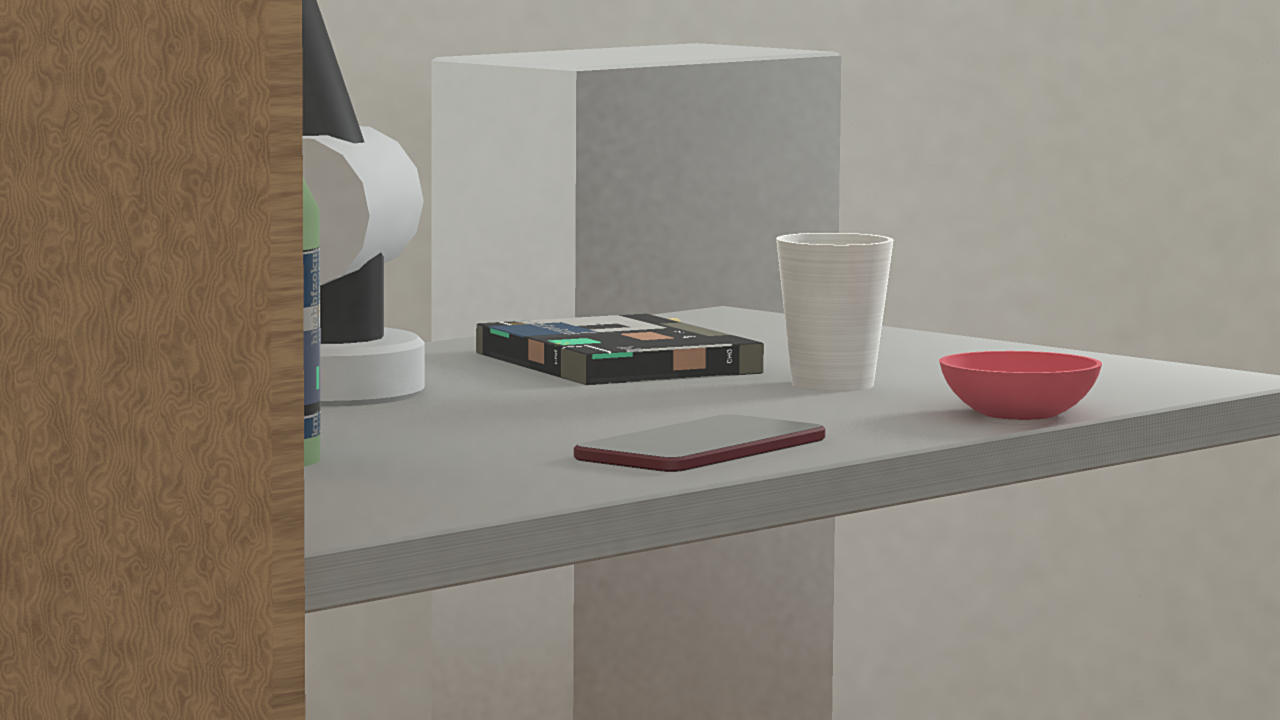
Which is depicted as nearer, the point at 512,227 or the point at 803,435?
the point at 803,435

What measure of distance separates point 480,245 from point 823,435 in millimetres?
1989

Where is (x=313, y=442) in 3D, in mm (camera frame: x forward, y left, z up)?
(2183, 179, -45)

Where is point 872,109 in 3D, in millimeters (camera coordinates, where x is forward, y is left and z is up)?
(5052, -295, 318)

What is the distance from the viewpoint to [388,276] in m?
5.188

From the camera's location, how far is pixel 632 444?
220.8cm

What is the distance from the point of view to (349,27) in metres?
5.152

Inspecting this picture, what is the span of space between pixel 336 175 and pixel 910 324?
9.035ft

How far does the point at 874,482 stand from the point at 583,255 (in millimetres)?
1944

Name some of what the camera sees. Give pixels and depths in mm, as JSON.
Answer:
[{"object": "box", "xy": [619, 349], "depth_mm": 2506}, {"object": "cup", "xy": [833, 307], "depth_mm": 2459}]

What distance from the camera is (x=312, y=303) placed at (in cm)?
217.2

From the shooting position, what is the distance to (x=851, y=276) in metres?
2.455

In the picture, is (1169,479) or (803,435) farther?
(1169,479)

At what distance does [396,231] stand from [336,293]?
0.058 m

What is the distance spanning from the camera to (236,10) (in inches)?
73.85

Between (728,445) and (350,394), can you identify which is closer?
(728,445)

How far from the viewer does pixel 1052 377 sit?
2.334 meters

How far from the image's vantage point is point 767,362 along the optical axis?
2600 mm
